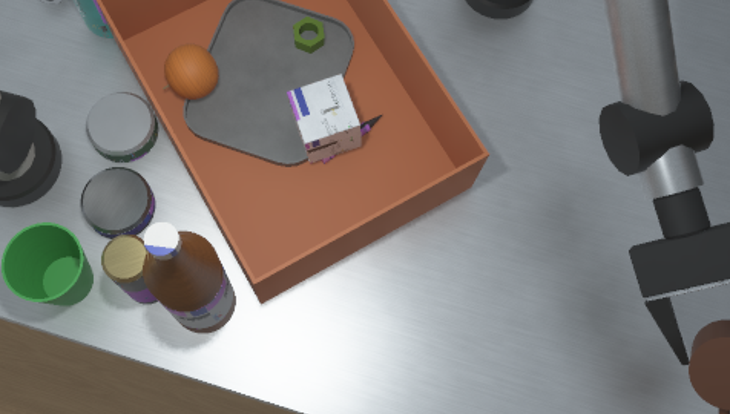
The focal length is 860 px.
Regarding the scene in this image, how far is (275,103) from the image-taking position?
110.0 centimetres

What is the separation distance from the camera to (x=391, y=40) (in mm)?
1067

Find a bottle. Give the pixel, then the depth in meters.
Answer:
(187,278), 0.811 meters

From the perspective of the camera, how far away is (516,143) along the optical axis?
1108 mm

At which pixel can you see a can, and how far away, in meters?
(128, 266), 0.900 meters

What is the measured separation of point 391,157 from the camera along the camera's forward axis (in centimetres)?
109.1

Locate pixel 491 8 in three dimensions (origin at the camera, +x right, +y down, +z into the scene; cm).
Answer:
(16.5, -26.0, 113.1)

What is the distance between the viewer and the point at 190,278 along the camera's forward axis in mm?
814

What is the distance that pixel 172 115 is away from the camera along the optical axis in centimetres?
109.1

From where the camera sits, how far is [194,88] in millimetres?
1035

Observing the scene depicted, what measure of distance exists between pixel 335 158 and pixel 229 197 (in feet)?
0.463

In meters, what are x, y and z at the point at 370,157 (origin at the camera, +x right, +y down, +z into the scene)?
(0.006, -0.063, 1.089)

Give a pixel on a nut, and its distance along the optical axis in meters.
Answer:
[309,26], 1.123 meters

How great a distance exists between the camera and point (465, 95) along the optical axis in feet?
3.686
